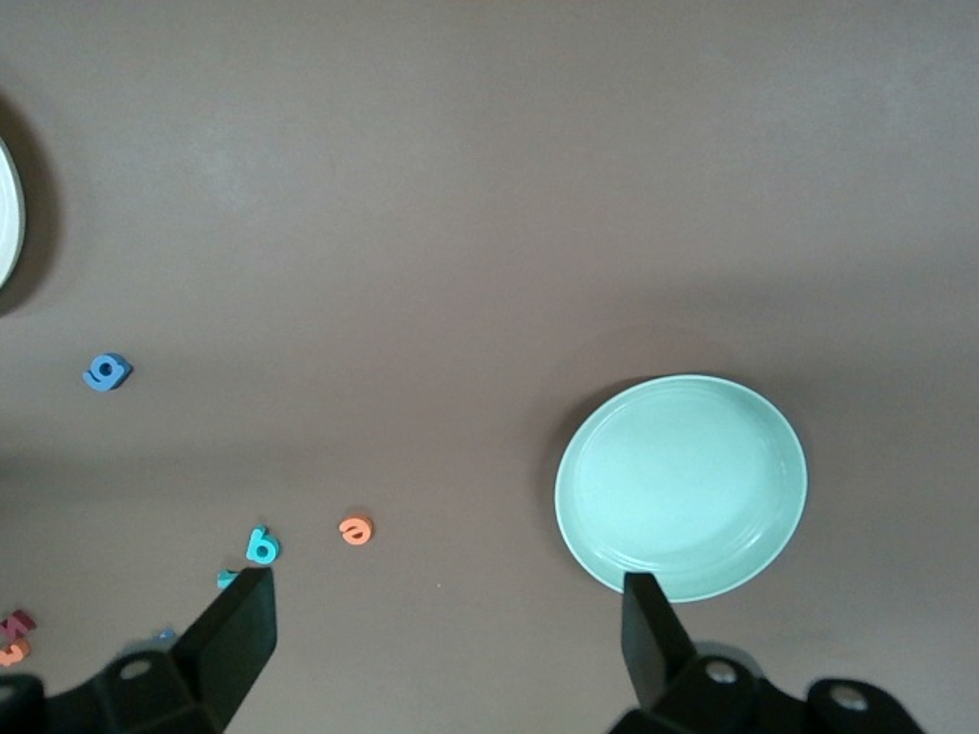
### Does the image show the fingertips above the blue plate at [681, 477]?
No.

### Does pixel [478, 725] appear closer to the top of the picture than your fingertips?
No.

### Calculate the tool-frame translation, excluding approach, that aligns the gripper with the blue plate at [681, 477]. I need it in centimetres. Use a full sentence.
It's 16.9 cm to the right and 6.7 cm down in the gripper's frame.

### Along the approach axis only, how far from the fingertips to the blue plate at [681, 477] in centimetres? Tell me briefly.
Roughly 31.5 cm ahead of the tips.

